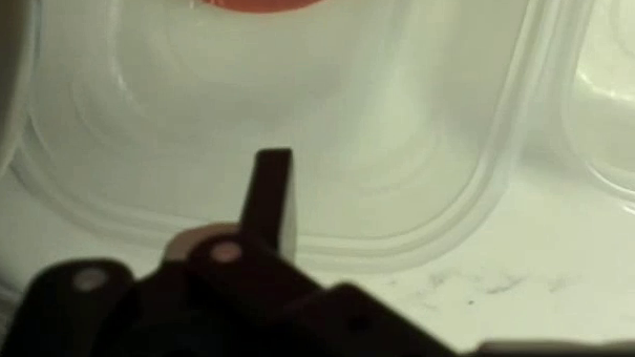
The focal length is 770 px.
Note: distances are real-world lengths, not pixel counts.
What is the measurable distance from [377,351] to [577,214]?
0.259 meters

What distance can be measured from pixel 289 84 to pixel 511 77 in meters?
0.087

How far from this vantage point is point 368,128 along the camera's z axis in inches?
11.95

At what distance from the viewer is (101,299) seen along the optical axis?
107 millimetres

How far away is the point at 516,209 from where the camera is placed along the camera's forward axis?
323 millimetres

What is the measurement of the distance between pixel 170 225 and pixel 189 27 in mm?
84

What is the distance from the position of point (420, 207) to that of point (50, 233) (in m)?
0.150

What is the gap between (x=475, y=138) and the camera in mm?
307

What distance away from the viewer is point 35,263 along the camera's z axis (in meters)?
0.326

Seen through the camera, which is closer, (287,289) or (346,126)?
(287,289)

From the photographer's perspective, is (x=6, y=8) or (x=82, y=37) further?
(x=82, y=37)

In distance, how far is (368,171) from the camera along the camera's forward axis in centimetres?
31.2

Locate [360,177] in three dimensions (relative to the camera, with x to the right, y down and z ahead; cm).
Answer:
(1.8, 0.0, 31.4)

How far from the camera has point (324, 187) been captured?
12.42 inches

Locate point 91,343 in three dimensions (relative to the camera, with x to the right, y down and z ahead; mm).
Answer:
(-27, 20, 98)

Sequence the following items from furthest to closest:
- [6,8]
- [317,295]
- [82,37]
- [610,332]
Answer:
[610,332] > [82,37] > [6,8] > [317,295]

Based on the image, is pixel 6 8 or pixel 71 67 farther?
pixel 71 67

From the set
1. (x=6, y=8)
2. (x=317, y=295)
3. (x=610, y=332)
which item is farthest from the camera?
(x=610, y=332)

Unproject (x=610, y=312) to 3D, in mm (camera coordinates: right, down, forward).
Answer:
(133, 61, 350)

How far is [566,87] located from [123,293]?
0.232 metres

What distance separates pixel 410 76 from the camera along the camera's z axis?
0.294 m

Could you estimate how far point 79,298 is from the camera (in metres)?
0.106

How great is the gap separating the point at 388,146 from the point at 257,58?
63 mm
